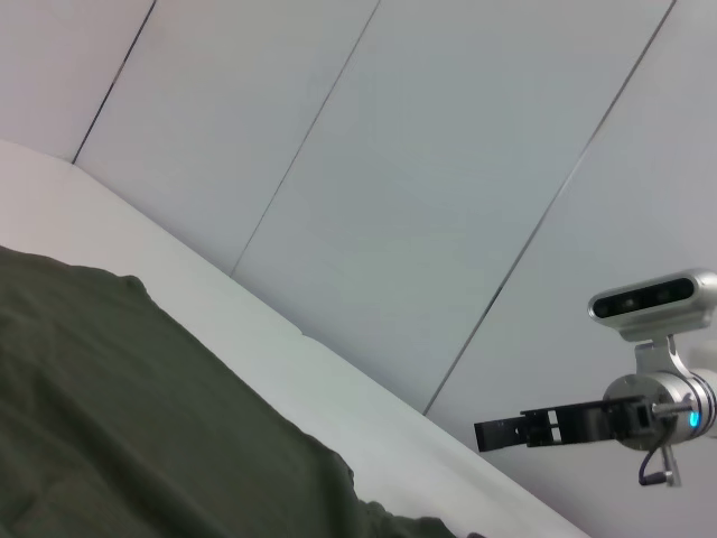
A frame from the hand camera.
how far apart the grey panelled wall at [426, 168] and the spot at pixel [45, 61]
Roughly is fine. Use a full sentence.
Answer:
The grey panelled wall at [426, 168] and the spot at pixel [45, 61] sit about 63 centimeters from each other.
Are the camera and the spot at pixel [559, 270] separated by more than 60 centimeters? Answer yes or no.
Answer:
yes
What is the depth value of the point at [136, 416]? Roughly is fine. Use a full sentence.
Answer:
By my estimate, the point at [136, 416] is 48 centimeters from the camera.
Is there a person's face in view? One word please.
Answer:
No
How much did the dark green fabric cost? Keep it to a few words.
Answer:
Can't tell from a photo.
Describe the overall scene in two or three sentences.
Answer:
A dark green piece of fabric lies across a white surface, with a pale panelled wall behind it. On the right, a silver robot arm end with a camera on top and a black gripper reaches into view. The whole picture is tilted.
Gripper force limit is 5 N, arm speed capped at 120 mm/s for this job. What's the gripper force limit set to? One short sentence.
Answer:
The gripper force limit is 5 N.
What's the 3D distance the spot at pixel [364, 381] to the point at [136, 416]? Roughly is fine. Use a full sentence.
Answer:
The 3D distance between the spot at pixel [364, 381] and the point at [136, 416] comes to 48 centimeters.
